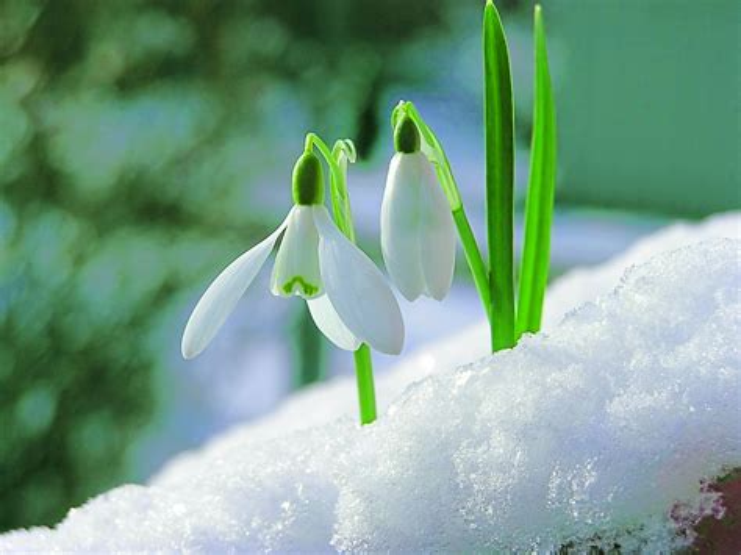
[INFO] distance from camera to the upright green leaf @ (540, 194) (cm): 29.6
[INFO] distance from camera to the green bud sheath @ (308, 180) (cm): 26.8
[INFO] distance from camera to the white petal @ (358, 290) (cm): 25.7
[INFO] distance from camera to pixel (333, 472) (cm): 24.9
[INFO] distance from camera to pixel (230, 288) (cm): 27.3
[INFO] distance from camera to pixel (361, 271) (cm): 25.8
